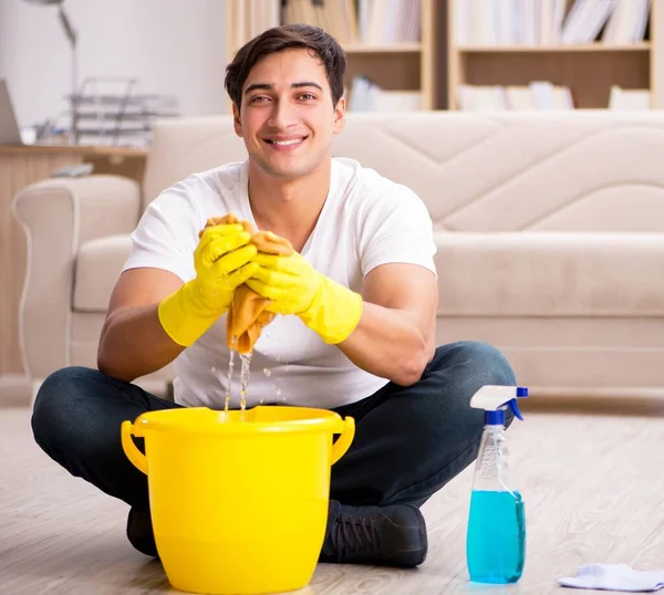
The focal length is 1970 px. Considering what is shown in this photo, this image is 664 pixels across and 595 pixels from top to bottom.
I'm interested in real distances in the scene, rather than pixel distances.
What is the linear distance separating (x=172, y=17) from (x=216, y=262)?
5.67 meters

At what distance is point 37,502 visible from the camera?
3144 millimetres

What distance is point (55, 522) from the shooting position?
114 inches

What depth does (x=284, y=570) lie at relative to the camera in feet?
7.20

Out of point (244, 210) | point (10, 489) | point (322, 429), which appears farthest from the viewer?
point (10, 489)

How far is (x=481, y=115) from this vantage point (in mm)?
5632

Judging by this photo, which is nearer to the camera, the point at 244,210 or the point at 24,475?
the point at 244,210

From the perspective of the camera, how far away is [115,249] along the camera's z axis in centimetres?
494

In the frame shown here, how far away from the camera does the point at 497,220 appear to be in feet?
18.0

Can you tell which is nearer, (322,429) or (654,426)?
(322,429)

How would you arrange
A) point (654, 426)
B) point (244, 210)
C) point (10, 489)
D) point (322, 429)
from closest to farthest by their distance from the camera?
1. point (322, 429)
2. point (244, 210)
3. point (10, 489)
4. point (654, 426)

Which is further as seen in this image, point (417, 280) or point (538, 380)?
point (538, 380)

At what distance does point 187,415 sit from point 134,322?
0.49ft

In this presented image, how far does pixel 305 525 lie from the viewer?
219 cm

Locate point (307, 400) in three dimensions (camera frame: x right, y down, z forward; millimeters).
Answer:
(-34, 140, 2668)

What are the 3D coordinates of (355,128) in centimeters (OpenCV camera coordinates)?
(7, -48, 561)

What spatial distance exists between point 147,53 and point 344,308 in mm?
5569

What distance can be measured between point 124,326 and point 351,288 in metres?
0.38

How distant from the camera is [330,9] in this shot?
7156 millimetres

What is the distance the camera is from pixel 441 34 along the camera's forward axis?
7224 millimetres

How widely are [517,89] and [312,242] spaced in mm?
4504

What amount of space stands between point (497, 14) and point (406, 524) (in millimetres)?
4759

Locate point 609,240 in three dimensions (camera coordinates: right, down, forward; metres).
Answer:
(0.67, -0.14, 4.77)
